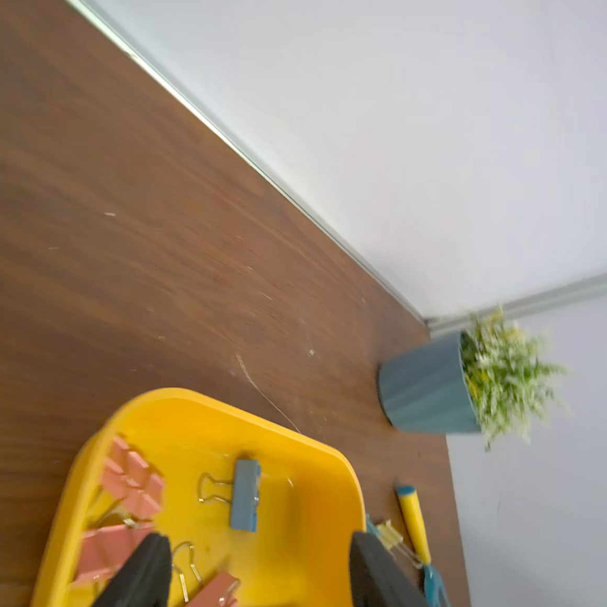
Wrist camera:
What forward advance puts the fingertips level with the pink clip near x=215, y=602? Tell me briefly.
8.0 centimeters.
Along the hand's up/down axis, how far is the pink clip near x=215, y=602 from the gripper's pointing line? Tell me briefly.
A correction of 17.4 centimeters down.
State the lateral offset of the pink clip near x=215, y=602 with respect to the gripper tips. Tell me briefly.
Should be 2.9 centimeters to the left.
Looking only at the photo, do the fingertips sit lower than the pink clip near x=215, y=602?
No.
